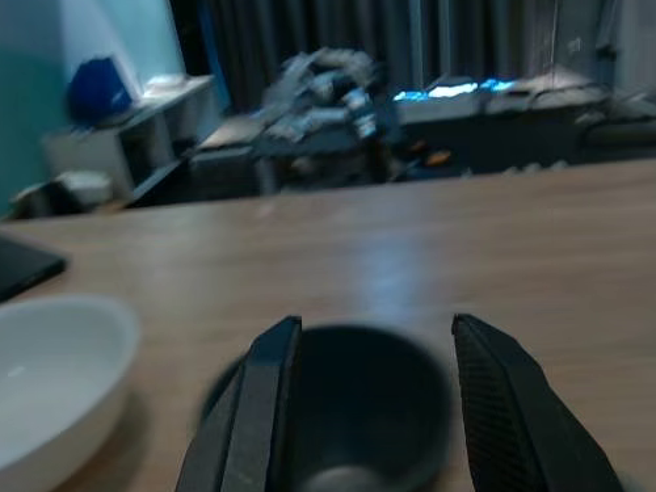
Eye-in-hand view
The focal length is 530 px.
**Distance from camera to the spot at x=466, y=298 minus distance to the spot at x=508, y=371: what is it? [m] A rough figure will do. Tell me briefly.**
0.25 m behind.

**Tell which is farther away: the spot at x=324, y=471 or the spot at x=509, y=415. Tell me briefly.**
Probably the spot at x=324, y=471.

**Can you see whether the spot at x=16, y=480 or the spot at x=507, y=454 is farther from the camera? Answer in a sentence.**
The spot at x=16, y=480 is further.

**how far away is the spot at x=285, y=406 from the camera in this shot
[m] A rough figure will do. Answer in a sentence.**
The depth is 0.08 m.

**Checking: how far is the spot at x=285, y=406 from the spot at x=16, y=480? [m] A rough figure will do. Tell me briefly.**
Roughly 0.18 m.

